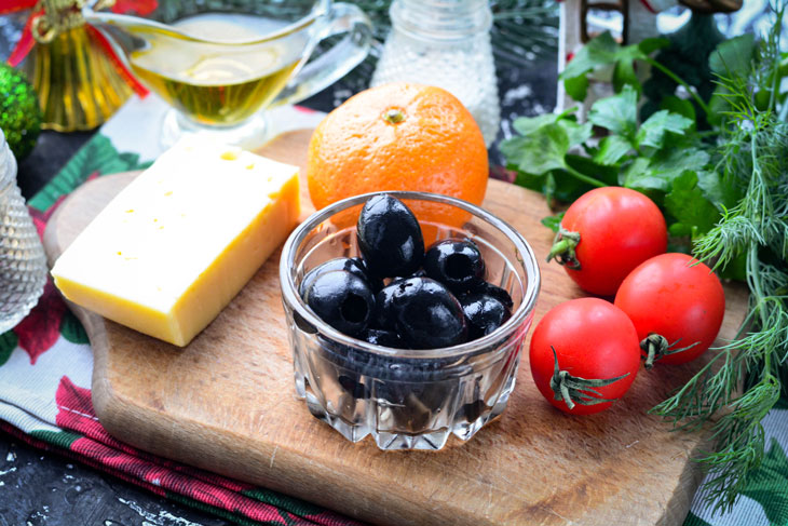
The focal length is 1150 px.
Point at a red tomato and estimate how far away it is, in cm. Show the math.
Location: (584, 354)
Edge pixels: (570, 413), (598, 299)
Apparent span = √((598 − 570)² + (413 − 299)²) = 117 px
Physical span ≈ 3.7 cm
Distance from the camera = focal length × physical span / apparent span = 1150 × 3.7 / 117 = 36.4 cm
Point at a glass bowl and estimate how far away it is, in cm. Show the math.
Location: (407, 375)
Edge pixels: (316, 416), (519, 234)
Apparent span = √((519 − 316)² + (416 − 234)²) = 273 px
Physical span ≈ 8.6 cm
Distance from the camera = focal length × physical span / apparent span = 1150 × 8.6 / 273 = 36.2 cm
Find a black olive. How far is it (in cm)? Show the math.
Location: (340, 265)
Edge pixels: (303, 277), (382, 280)
Apparent span = √((382 − 303)² + (280 − 277)²) = 79 px
Physical span ≈ 2.5 cm
Distance from the camera = focal length × physical span / apparent span = 1150 × 2.5 / 79 = 36.4 cm
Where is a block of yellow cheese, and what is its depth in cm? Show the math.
Location: (181, 240)
Edge pixels: (80, 305), (294, 166)
Apparent span = √((294 − 80)² + (305 − 166)²) = 255 px
Physical span ≈ 9.1 cm
Distance from the camera = focal length × physical span / apparent span = 1150 × 9.1 / 255 = 41.0 cm
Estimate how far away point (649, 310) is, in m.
0.38
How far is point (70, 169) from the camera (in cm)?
49.9
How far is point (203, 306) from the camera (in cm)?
40.3
